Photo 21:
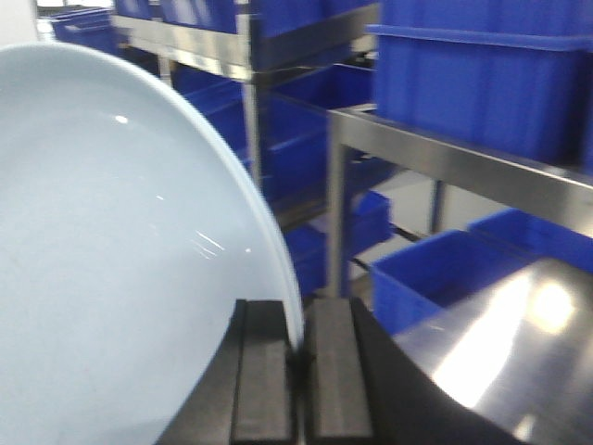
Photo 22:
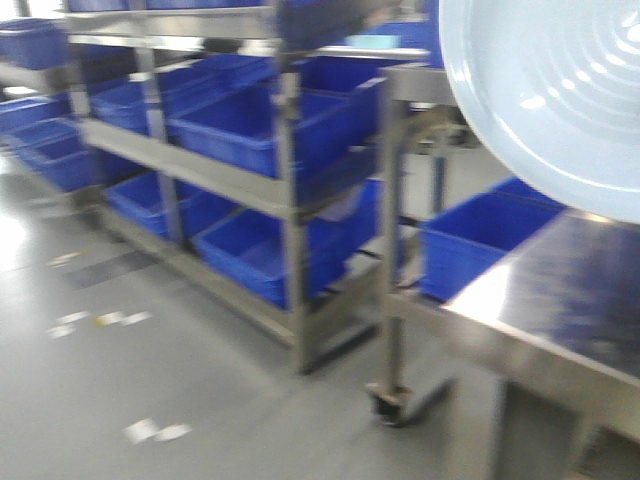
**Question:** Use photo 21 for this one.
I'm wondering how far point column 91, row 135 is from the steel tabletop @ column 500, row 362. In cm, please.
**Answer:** 44.7

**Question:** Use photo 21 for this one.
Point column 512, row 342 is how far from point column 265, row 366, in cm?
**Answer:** 47.9

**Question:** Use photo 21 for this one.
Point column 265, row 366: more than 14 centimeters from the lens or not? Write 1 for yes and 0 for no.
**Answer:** 0

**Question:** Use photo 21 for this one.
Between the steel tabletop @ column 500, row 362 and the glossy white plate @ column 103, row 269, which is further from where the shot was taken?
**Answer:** steel tabletop

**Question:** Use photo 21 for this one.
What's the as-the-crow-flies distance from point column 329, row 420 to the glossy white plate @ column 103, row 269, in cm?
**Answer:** 10.9

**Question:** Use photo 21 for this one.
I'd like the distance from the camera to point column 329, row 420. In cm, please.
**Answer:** 7.6

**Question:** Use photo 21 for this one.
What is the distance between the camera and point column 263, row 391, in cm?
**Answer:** 8.3

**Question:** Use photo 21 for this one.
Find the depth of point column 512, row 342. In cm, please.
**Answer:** 49.1

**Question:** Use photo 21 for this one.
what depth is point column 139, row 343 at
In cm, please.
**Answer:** 15.6

